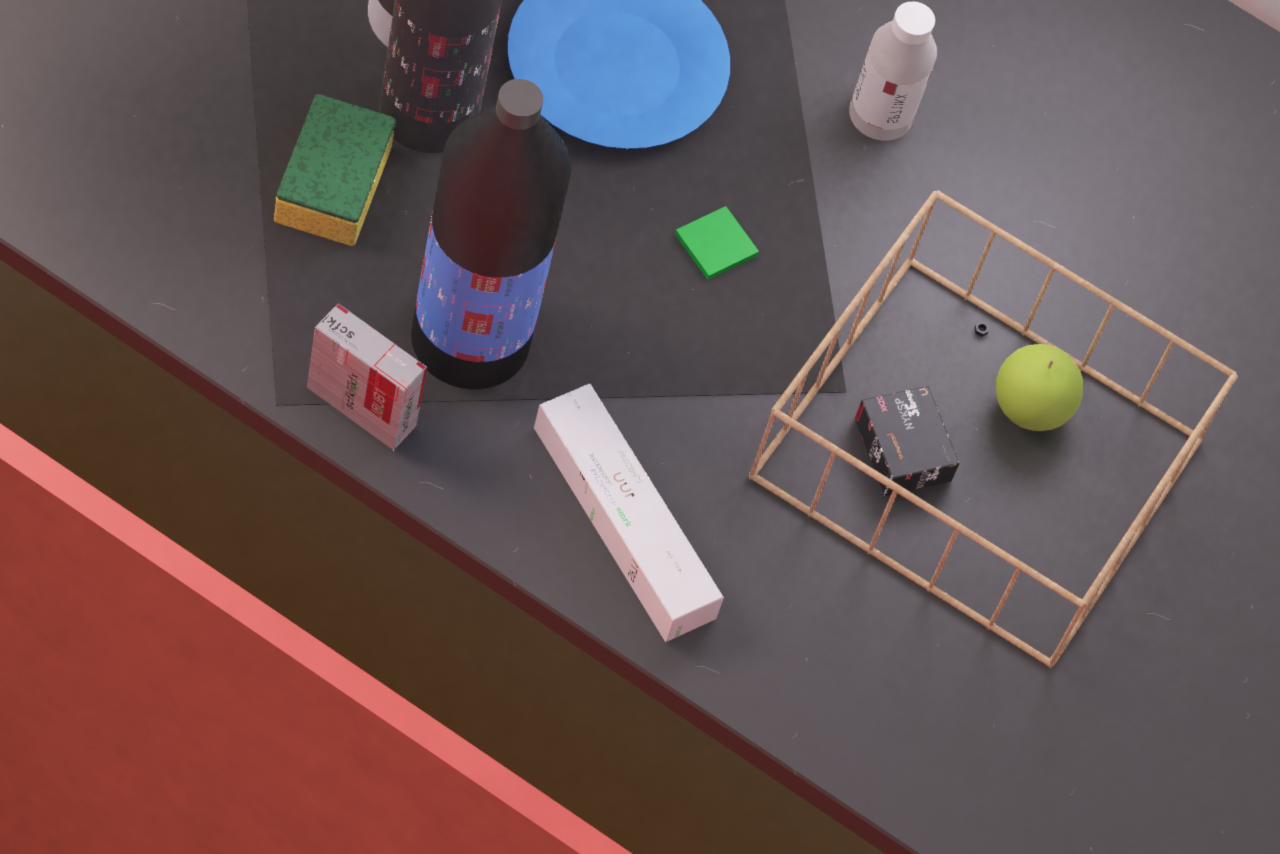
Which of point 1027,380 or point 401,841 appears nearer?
point 401,841

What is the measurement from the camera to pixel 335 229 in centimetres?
277.3

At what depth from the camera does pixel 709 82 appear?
2.893 meters

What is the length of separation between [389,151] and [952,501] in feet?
1.629

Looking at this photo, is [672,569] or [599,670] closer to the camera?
[672,569]

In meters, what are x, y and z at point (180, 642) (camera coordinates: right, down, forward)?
(-0.304, 0.143, 2.498)

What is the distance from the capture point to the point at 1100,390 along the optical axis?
2.824 metres

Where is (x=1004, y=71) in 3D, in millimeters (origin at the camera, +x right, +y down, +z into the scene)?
(286, -279, 2958)

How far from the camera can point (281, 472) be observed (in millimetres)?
3553

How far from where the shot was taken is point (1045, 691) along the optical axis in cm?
269.1

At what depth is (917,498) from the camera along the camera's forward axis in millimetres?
2638

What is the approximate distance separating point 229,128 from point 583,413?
0.362m

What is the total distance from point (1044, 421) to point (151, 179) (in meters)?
0.683

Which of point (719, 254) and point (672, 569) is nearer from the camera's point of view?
point (672, 569)

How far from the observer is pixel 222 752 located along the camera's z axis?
8.506 feet

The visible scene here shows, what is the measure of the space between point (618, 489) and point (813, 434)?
0.146m

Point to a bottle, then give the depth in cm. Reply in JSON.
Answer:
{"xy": [490, 241], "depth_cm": 257.1}

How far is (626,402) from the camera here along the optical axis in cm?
275.8
